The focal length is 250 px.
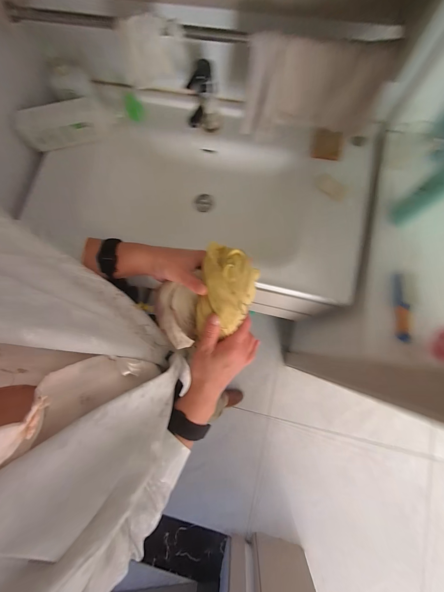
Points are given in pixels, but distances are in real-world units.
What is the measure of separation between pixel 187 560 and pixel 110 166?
1.720m

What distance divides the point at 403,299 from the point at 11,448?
67.6 centimetres

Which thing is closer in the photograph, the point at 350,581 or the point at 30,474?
the point at 30,474

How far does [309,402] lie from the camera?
1290mm

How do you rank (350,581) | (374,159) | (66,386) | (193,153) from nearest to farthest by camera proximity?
(66,386)
(374,159)
(193,153)
(350,581)

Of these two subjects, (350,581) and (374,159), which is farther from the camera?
(350,581)

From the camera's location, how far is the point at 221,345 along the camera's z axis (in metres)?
0.354

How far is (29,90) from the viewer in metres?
0.709

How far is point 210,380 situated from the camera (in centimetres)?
34.5

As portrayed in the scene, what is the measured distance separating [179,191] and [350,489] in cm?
155.7

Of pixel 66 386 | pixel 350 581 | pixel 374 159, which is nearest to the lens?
pixel 66 386

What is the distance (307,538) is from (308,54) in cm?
175.7

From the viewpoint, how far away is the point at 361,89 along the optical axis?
45.7 cm

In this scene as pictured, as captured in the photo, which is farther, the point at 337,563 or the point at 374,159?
the point at 337,563

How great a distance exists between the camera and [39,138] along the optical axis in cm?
67.5

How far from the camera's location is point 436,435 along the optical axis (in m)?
1.245

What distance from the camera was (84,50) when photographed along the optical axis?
656 mm

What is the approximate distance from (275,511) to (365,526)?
0.434 metres

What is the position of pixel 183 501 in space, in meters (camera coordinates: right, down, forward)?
(-0.193, 1.022, 1.250)

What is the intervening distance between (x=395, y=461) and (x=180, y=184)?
1.620 m

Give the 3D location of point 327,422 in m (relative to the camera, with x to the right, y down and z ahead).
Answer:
(0.536, 0.640, 1.273)

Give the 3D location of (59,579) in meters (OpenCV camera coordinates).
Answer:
(-0.095, 0.167, 0.148)

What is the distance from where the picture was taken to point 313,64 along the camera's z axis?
439 mm
